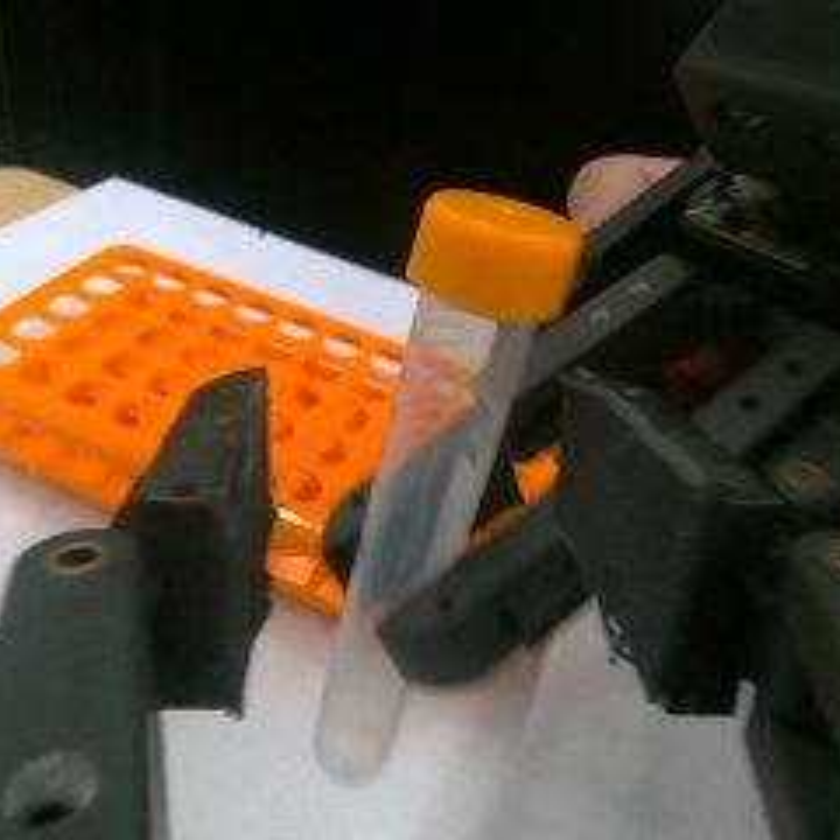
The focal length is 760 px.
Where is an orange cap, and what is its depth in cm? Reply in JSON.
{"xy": [495, 250], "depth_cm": 9.5}
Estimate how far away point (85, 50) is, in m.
1.266
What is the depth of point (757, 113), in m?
0.119
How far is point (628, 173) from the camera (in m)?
0.179
